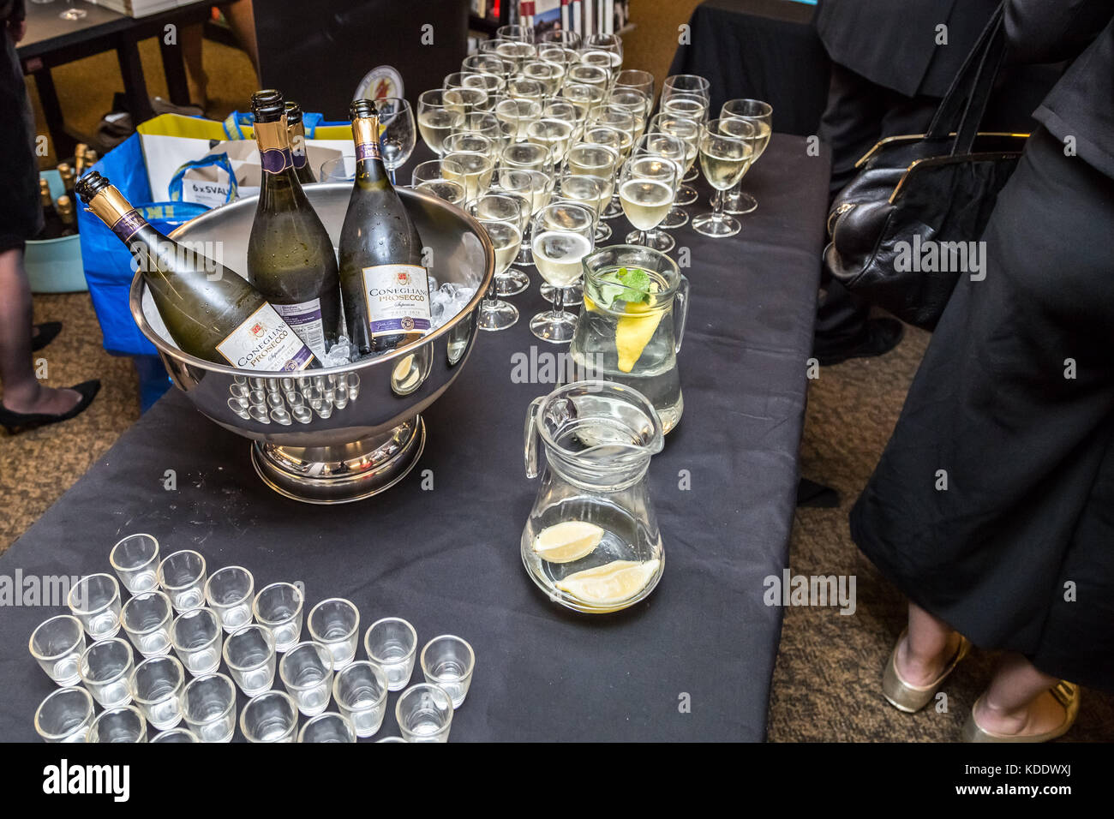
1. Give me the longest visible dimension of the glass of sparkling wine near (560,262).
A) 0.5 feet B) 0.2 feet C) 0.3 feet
A)
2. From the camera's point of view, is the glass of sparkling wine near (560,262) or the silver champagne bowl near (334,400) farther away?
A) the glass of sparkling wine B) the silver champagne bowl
A)
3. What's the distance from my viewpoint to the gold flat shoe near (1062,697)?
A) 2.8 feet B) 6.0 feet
B)
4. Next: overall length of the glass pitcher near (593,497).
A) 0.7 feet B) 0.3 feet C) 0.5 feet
A)
